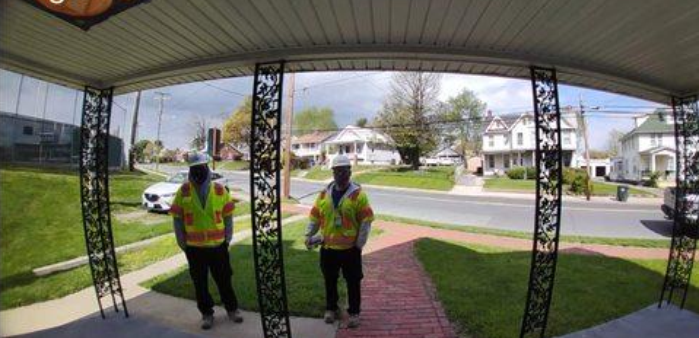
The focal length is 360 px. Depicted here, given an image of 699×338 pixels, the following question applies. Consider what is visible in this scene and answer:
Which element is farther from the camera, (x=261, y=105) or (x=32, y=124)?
(x=32, y=124)

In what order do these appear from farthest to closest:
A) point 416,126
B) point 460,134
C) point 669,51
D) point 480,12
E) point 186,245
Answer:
point 460,134 > point 416,126 > point 186,245 > point 669,51 > point 480,12

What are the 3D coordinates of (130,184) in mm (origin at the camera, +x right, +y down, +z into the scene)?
(-9223, 663, 16253)

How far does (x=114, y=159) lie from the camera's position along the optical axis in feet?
70.6

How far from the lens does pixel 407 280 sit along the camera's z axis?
593 centimetres

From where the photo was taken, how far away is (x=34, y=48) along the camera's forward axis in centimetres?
325

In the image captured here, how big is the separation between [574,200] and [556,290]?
17207 millimetres

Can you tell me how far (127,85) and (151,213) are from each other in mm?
8873

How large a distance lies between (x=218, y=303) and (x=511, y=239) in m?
7.48

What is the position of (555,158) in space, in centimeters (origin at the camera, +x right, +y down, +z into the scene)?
(194, -10, 329)

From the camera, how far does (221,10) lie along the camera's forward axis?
250 cm

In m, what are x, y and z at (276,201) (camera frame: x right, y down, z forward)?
(-0.62, 0.29, 3.22)

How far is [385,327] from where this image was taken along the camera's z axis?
13.5 feet

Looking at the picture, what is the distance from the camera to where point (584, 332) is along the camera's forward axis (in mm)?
3600

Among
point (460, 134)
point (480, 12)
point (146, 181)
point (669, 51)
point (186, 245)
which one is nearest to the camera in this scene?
point (480, 12)

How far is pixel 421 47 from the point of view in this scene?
2.93 metres

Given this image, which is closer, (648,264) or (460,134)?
(648,264)

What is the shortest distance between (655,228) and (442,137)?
27177 millimetres

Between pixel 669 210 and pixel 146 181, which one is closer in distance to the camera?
pixel 669 210

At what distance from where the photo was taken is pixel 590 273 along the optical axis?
601cm

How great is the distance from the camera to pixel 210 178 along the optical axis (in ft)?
13.8

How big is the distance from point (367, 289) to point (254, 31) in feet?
13.5

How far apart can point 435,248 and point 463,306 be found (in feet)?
11.7
